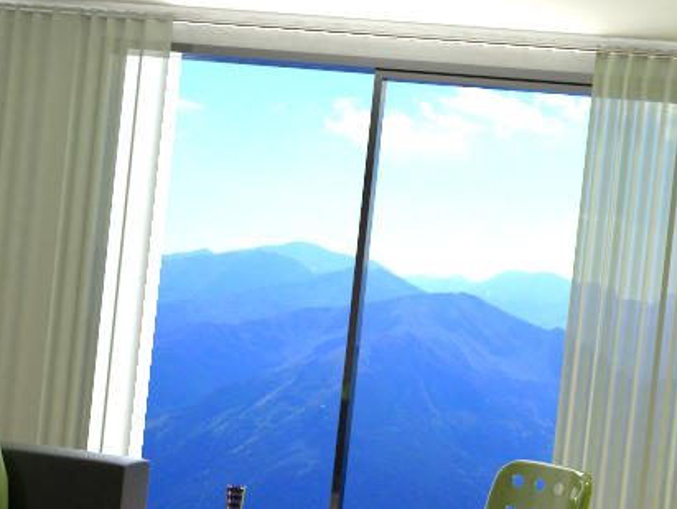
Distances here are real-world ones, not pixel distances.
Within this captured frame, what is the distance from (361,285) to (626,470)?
1.61 meters

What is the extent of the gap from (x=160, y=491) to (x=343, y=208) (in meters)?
3.06

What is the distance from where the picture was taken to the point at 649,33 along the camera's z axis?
672cm

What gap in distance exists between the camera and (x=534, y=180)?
1331 centimetres

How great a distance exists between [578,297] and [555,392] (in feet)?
20.9

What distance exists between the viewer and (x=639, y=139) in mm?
6849

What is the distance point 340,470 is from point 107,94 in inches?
87.6

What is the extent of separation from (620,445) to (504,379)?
6465mm

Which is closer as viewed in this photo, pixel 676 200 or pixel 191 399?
pixel 676 200

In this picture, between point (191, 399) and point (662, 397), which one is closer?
point (662, 397)

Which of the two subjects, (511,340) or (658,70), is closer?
(658,70)

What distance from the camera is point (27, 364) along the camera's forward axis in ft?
24.8

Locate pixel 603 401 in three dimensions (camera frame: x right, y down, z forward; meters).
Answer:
(1.26, 0.70, 6.85)

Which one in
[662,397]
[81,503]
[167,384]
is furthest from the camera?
[167,384]

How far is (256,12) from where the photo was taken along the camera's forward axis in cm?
735

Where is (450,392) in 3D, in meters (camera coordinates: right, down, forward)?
(1.03, 1.27, 13.35)

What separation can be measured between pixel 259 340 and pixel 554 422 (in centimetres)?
280

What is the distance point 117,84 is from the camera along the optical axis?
24.7ft

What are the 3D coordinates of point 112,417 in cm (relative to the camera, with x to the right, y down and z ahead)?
(-113, 82, 741)

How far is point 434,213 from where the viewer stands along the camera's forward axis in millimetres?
13458

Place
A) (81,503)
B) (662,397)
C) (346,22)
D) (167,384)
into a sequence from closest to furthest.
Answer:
(81,503) < (662,397) < (346,22) < (167,384)

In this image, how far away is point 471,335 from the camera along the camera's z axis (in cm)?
1335

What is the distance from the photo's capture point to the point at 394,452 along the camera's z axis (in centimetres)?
1340
